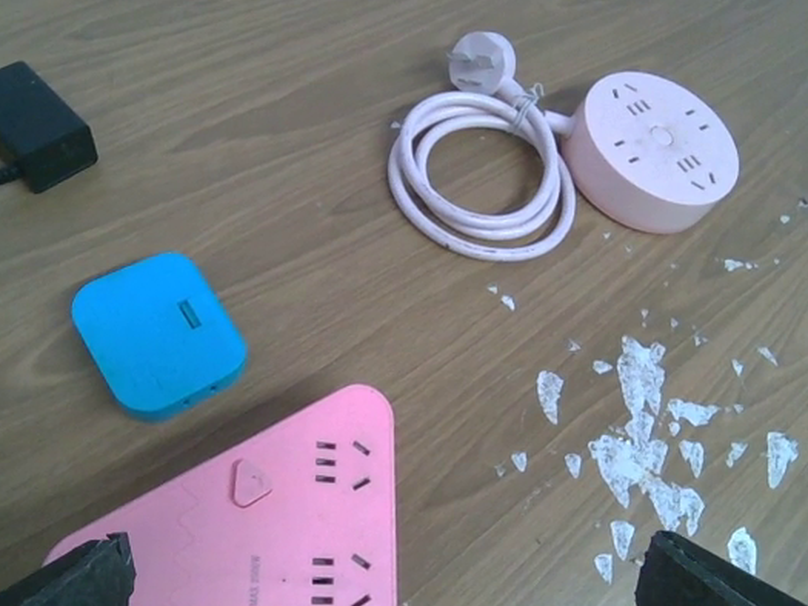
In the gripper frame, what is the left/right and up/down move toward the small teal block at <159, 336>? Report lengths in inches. In the tool frame, pointing the fingers straight at the small teal block at <159, 336> calls for a shift of 4 in left and 1 in down.
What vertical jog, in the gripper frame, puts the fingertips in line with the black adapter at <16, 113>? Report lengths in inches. The up/down offset of the black adapter at <16, 113> from the tool axis, in the gripper's own frame, is 2 in up.
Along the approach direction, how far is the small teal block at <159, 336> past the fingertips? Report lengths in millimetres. Still 157 mm.
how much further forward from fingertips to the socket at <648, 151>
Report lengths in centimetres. Roughly 29 cm ahead of the tips.
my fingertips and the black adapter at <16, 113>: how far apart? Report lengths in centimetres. My estimate: 27 cm.
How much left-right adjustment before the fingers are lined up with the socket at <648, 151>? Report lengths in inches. For the socket at <648, 151>: 6 in right.
